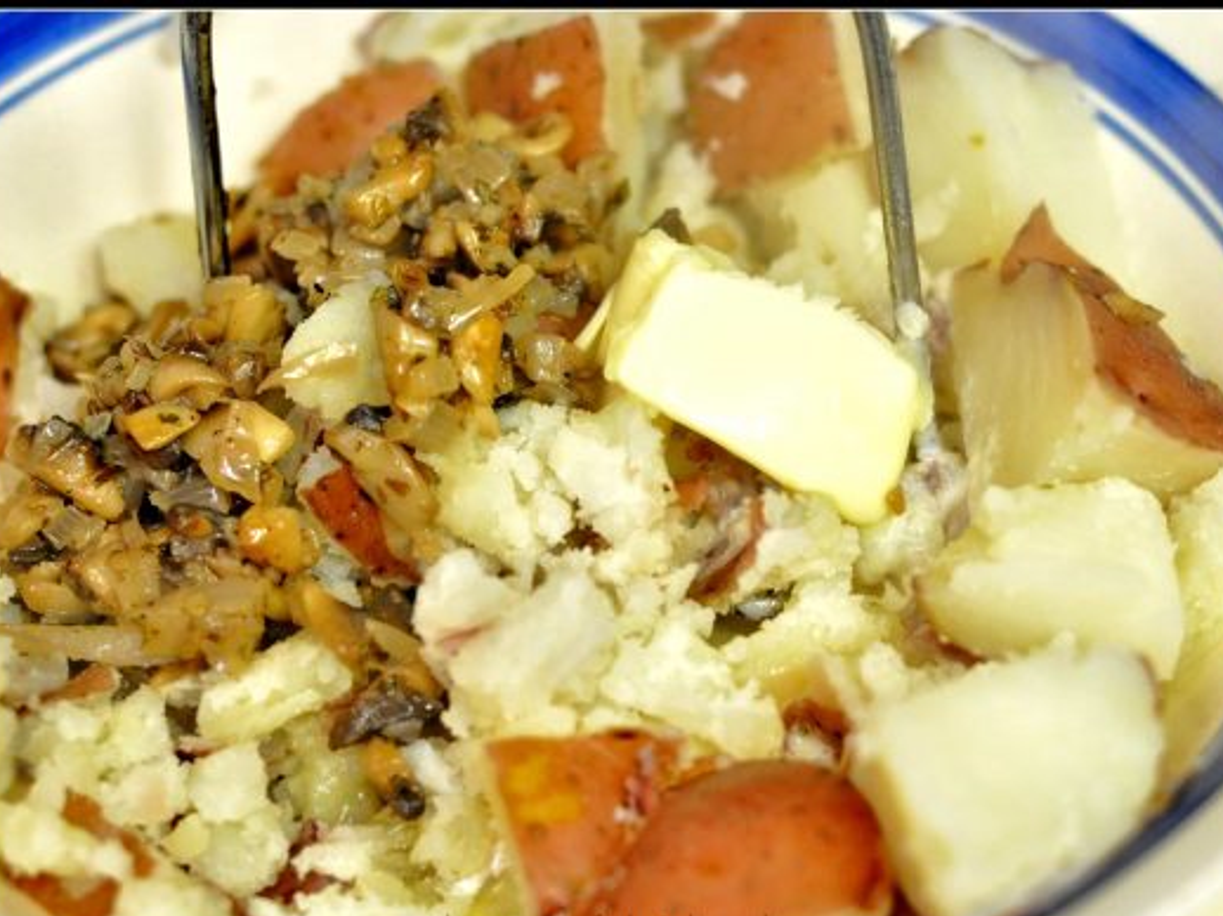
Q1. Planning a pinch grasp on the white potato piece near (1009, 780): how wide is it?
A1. 0.036 meters

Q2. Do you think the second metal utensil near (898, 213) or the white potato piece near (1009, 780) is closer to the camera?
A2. the white potato piece

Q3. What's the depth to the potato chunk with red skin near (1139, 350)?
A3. 0.329 meters

